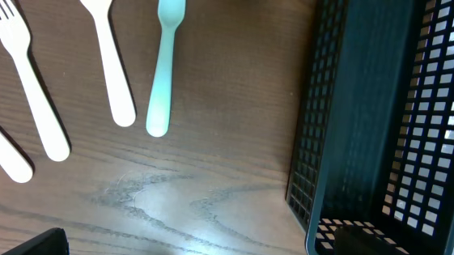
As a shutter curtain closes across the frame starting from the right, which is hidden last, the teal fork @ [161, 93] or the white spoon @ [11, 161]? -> the white spoon
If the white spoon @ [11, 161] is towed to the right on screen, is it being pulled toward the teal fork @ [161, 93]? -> yes
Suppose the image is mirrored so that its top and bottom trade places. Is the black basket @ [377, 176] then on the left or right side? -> right
